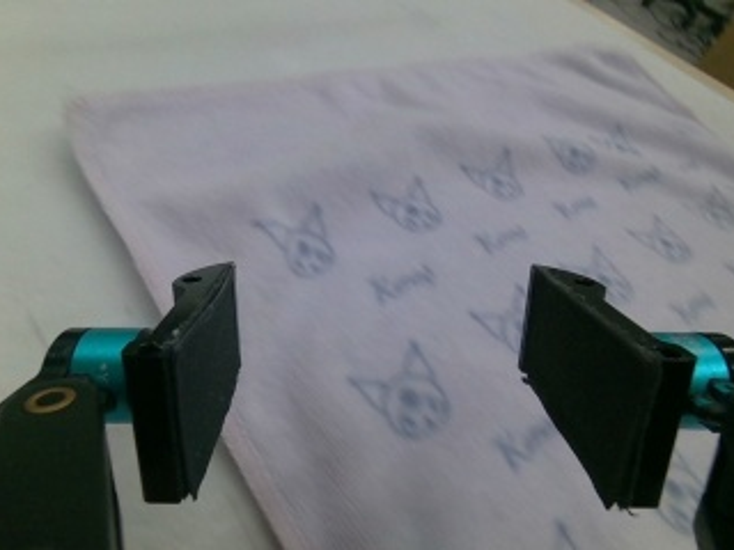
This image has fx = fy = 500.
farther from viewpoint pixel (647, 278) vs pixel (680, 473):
Pixel (647, 278).
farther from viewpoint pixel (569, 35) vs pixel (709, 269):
Pixel (569, 35).
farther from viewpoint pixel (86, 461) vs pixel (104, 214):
Pixel (104, 214).
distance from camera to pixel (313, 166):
201 mm.
